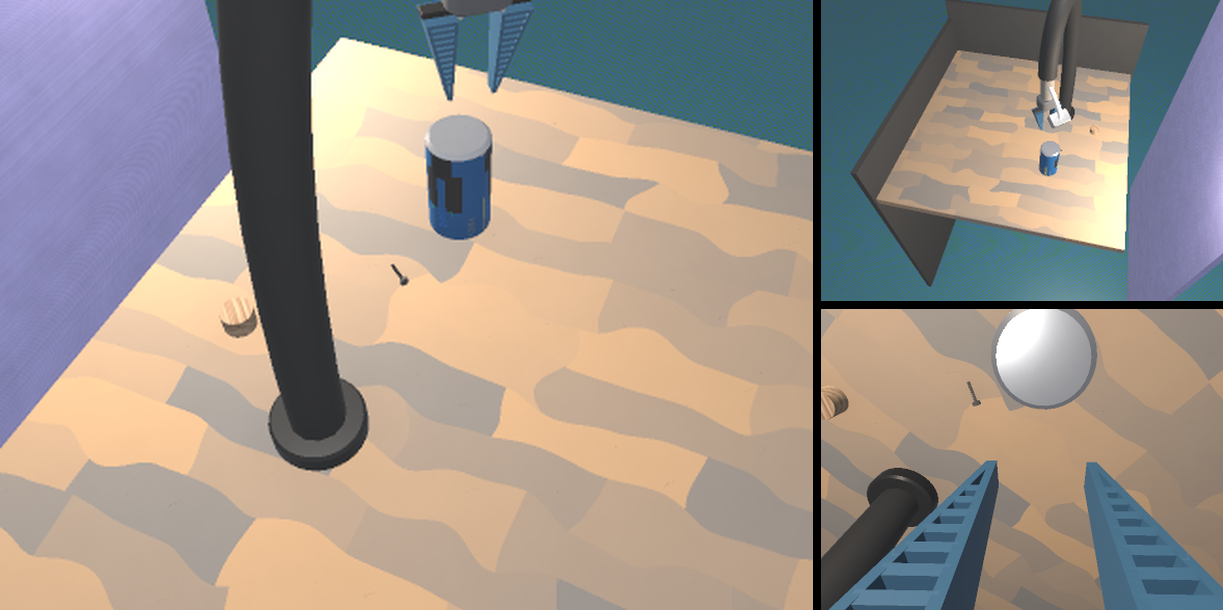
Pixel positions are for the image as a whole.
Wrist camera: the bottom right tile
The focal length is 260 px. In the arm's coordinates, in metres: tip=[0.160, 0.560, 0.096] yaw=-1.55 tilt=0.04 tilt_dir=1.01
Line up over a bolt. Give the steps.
Bolt: pixel (974, 396)
Spot straight below the gripper: (1046, 409)
Offset right in the image ≈ -0.084 m
Offset up in the image ≈ -0.028 m (measured in the arm's xy plane; from this camera angle, the point appears above the landing spot)
Image right, in the arm's axes = (cos(yaw), sin(yaw)) = (cos(-1.55), sin(-1.55)) = (0.021, -1.000)
Image up, in the arm's axes = (-sin(yaw), cos(yaw)) = (1.000, 0.021)
Move = offset right * image right + offset up * image up = -0.084 * (0.021, -1.000) + (-0.028) * (1.000, 0.021) = (-0.030, 0.083) m
Goal = tip + move = (0.160, 0.560) + (-0.030, 0.083) = (0.130, 0.643) m
Length of the move = sqrt((-0.030)^2 + 0.083^2) = 0.088 m
Lined up to begin with (within 0.02 m)? 0.088 >= 0.02, so no
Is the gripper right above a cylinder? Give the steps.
Cylinder: pixel (825, 401)
Spot straight below the gripper: (1046, 409)
Offset right in the image ≈ -0.244 m
Offset up in the image ≈ -0.033 m (measured in the arm's xy plane; from this camera angle, the point appears above the landing spot)
Image right, in the arm's axes = (cos(yaw), sin(yaw)) = (cos(-1.55), sin(-1.55)) = (0.021, -1.000)
Image up, in the arm's axes = (-sin(yaw), cos(yaw)) = (1.000, 0.021)
Move = offset right * image right + offset up * image up = -0.244 * (0.021, -1.000) + (-0.033) * (1.000, 0.021) = (-0.038, 0.243) m
Goal = tip + move = (0.160, 0.560) + (-0.038, 0.243) = (0.122, 0.803) m
Length of the move = sqrt((-0.038)^2 + 0.243^2) = 0.246 m
Lined up (within 0.02 m)? 0.246 >= 0.02, so no
